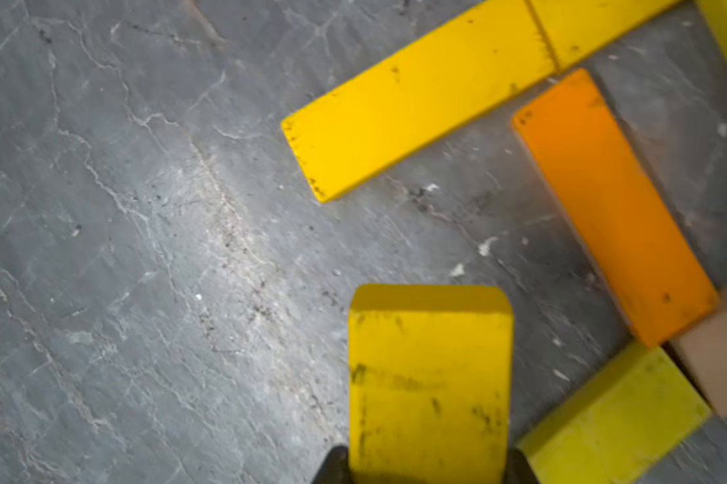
Please, the length of the orange bar at x=579, y=146 (inches)? Number only.
3.4
Camera distance of the orange bar at x=579, y=146 (inches)? Number only.
5.8
Tell me how wide the orange bar at x=579, y=146 is. I need it in inches. Number only.
1.1
